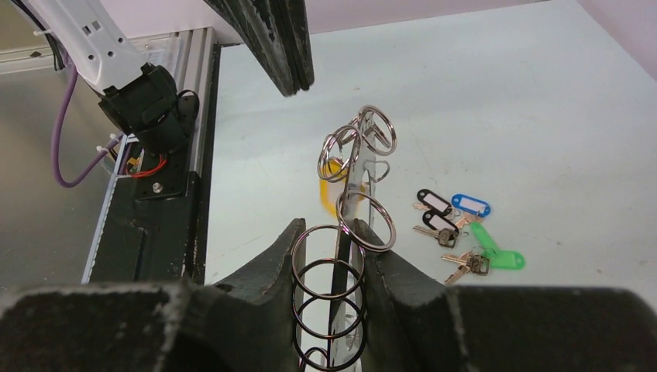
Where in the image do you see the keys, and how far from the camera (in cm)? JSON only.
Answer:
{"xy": [460, 224], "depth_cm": 41.5}

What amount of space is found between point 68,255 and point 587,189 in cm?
68.5

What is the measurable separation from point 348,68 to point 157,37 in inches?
16.24

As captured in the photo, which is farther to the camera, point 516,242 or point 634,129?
point 634,129

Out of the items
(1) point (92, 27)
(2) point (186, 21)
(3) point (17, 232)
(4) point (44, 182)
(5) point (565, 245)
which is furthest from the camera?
(2) point (186, 21)

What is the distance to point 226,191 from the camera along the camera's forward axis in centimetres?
47.1

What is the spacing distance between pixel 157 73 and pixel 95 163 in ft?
0.660

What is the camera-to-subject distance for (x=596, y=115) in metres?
0.496

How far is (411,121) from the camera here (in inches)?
20.26

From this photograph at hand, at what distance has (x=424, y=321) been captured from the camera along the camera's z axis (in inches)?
1.80

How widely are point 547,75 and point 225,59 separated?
0.569 metres

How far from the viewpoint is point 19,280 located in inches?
16.43

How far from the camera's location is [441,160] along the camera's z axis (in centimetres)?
47.2

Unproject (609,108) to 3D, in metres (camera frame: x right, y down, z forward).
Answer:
(0.423, -0.120, 0.501)

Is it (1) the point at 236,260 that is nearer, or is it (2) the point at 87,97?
(1) the point at 236,260

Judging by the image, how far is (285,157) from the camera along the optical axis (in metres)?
0.494

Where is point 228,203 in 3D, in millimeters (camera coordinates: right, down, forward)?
(-141, 22, 460)

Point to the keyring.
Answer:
[339,153]

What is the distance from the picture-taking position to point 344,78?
1.893ft
